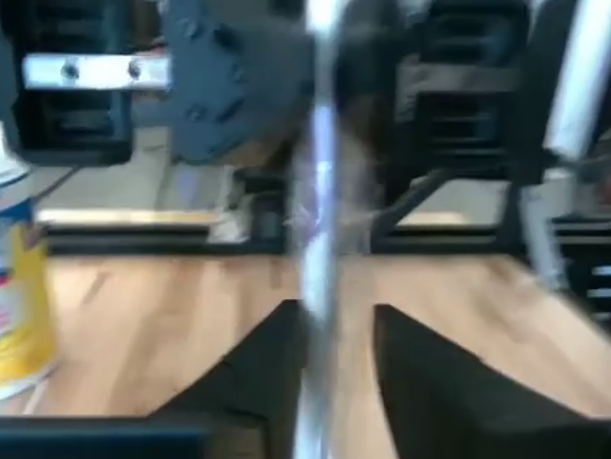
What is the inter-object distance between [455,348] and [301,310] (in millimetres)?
40

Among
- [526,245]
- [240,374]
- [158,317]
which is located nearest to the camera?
[240,374]

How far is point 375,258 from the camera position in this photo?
68.6 centimetres

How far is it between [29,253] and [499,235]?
2.008 feet

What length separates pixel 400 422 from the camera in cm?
8.6

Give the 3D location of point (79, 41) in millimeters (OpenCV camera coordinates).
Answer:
(-74, -61, 150)

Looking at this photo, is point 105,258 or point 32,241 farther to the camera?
point 105,258

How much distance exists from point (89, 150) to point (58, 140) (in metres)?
0.012

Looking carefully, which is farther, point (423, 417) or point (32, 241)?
point (32, 241)

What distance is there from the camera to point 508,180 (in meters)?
0.683

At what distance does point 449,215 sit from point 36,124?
0.675 meters

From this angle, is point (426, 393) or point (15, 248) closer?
point (426, 393)

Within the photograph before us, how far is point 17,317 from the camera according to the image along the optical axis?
356mm

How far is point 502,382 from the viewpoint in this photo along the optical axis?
0.223ft

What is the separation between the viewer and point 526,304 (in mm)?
587

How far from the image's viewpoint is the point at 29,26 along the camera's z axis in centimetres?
14.5

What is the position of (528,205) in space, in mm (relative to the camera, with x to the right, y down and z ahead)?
(320, -35, 673)

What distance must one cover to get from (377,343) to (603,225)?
2.692 feet

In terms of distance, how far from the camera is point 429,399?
7.2 cm

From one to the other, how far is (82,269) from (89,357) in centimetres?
19.1

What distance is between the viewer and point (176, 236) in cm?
64.2

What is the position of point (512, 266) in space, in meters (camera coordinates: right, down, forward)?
(0.304, 0.055, 0.687)

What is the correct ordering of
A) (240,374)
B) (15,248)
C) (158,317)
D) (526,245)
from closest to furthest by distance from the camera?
(240,374) < (15,248) < (158,317) < (526,245)
